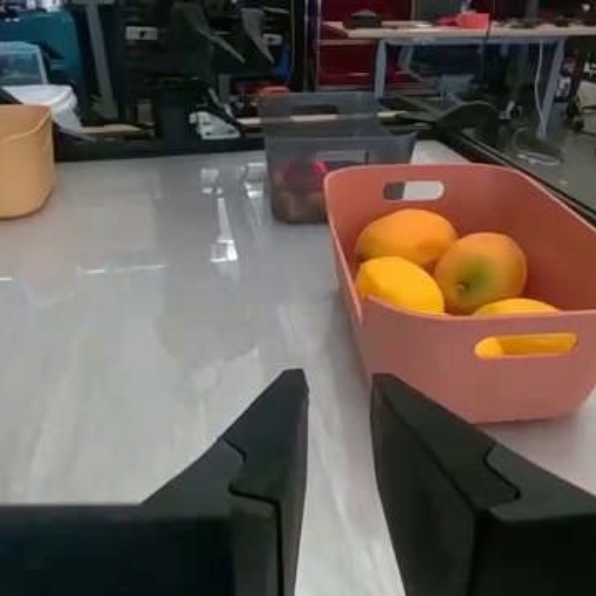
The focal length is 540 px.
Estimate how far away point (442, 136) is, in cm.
74.1
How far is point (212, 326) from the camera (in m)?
0.364
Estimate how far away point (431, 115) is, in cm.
77.0
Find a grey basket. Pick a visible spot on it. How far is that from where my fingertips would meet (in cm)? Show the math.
Where the fingertips would meet: pixel (345, 394), depth ≈ 10.9 cm
Grey basket: pixel (335, 141), depth ≈ 48.1 cm
Ahead = object depth - fingertip depth = 48.1 - 10.9 = 37.2 cm
Right of the fingertips ≈ 2.7 cm
Down from the fingertips ≈ -16.3 cm
Distance = sqrt(ahead^2 + right^2 + down^2) = sqrt(37.2^2 + 2.7^2 + (-16.3)^2) = 40.7 cm
